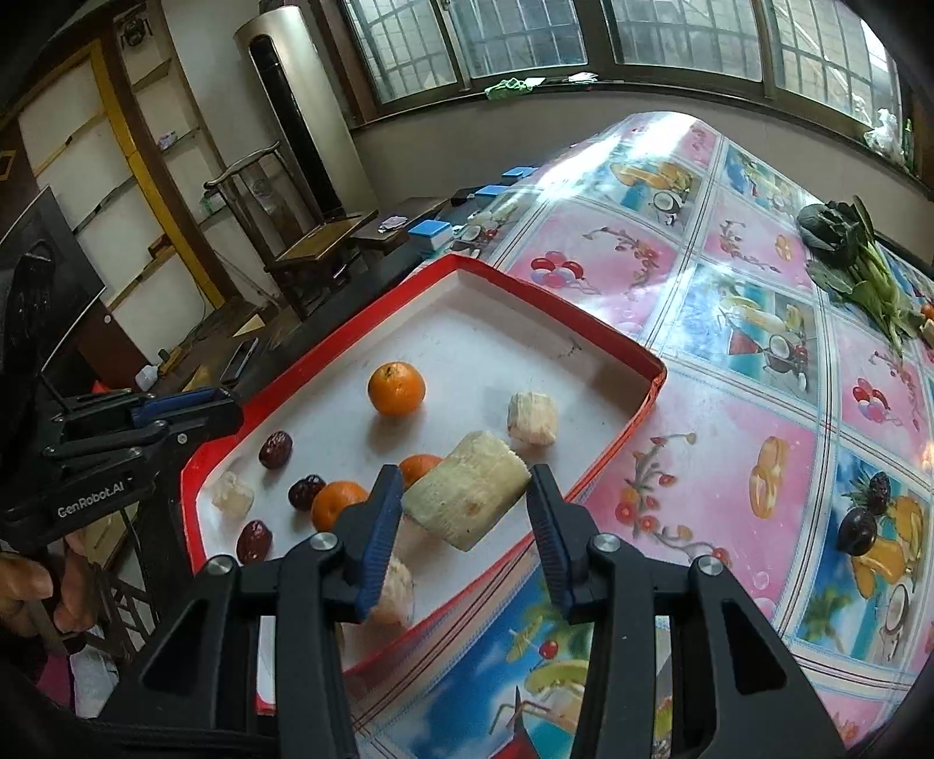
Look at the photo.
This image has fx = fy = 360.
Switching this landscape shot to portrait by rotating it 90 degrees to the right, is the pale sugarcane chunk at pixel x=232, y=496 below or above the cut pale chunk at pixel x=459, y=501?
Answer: above
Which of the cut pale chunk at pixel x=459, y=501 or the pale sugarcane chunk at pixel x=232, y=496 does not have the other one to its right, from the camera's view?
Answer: the cut pale chunk
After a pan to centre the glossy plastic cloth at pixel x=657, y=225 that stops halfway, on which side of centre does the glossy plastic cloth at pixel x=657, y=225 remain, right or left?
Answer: right
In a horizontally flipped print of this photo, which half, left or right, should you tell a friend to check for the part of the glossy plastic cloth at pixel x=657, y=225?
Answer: left
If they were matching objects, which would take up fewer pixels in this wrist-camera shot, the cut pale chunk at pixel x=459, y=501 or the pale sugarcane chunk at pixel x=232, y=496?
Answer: the pale sugarcane chunk
